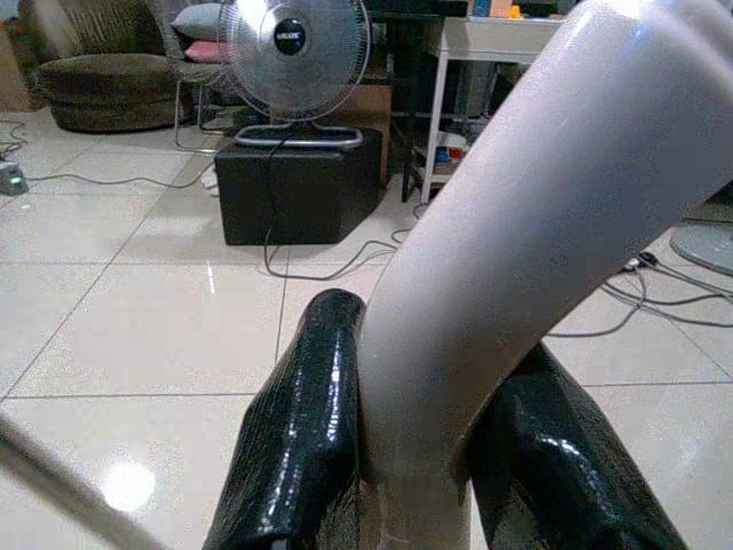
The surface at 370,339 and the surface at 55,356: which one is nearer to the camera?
The surface at 370,339

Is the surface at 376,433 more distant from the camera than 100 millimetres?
No

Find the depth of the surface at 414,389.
Approx. 63 millimetres

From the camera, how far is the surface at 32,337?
Approx. 1032 millimetres

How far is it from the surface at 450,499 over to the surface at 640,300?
Approx. 1389 millimetres

